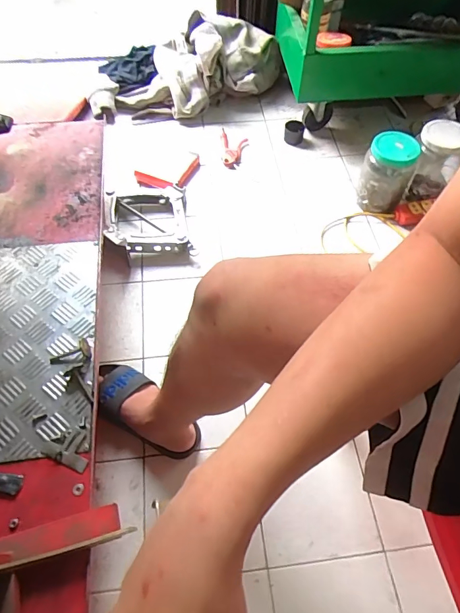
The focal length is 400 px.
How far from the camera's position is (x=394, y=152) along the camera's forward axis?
37.37 inches

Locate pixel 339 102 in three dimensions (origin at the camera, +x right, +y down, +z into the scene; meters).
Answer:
(0.311, -0.582, 1.151)

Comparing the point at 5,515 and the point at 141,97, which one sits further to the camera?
the point at 141,97

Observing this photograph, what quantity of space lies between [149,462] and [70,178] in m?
0.591

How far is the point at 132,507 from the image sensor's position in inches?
27.38

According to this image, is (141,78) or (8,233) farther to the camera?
(141,78)

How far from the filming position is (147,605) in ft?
0.662

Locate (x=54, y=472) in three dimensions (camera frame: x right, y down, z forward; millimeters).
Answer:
(-243, 230, 559)

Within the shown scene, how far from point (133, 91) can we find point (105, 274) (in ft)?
2.148

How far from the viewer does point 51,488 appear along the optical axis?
550 mm

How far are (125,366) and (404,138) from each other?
831mm

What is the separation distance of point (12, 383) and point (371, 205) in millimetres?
902

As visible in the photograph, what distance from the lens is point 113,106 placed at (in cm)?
117.3

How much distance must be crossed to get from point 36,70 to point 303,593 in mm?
1561

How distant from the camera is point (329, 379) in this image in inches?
9.29

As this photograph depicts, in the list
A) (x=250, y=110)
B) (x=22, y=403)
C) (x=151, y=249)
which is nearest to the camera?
(x=22, y=403)

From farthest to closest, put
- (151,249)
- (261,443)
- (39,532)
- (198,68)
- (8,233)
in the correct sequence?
(198,68) → (151,249) → (8,233) → (39,532) → (261,443)

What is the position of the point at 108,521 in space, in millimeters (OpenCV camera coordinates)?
(-154, 272, 510)

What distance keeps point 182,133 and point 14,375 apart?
0.849 metres

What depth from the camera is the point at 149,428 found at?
67.2cm

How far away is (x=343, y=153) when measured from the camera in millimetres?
1173

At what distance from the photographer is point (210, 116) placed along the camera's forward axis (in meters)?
1.209

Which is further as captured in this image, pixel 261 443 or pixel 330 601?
pixel 330 601
